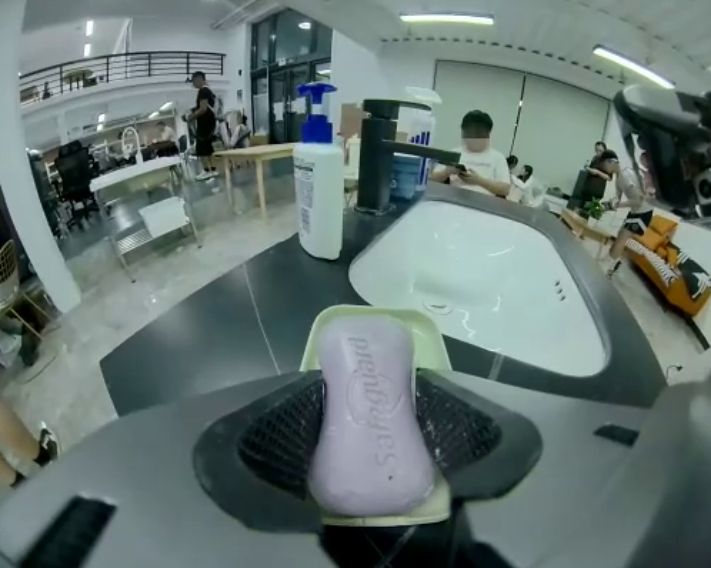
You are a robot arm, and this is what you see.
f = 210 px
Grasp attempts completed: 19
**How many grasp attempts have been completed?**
19 grasp attempts

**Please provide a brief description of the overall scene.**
The photo shows a wide-angle view of a washbasin set in a dark countertop, with a gripper and toiletries in the foreground. Behind it is a bright, open indoor space with tables, chairs and several people. A railing runs along an upper level on the left.

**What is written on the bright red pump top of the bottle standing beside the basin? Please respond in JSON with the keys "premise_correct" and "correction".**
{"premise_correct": false, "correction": "The pump top of the bottle beside the basin is blue, not red."}

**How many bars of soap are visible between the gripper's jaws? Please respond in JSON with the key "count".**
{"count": 1}

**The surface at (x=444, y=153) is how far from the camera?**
Looks like 24 cm.

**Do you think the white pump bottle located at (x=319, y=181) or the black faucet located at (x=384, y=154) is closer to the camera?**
Should be the white pump bottle.

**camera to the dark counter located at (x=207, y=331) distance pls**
Looks like 16 cm.

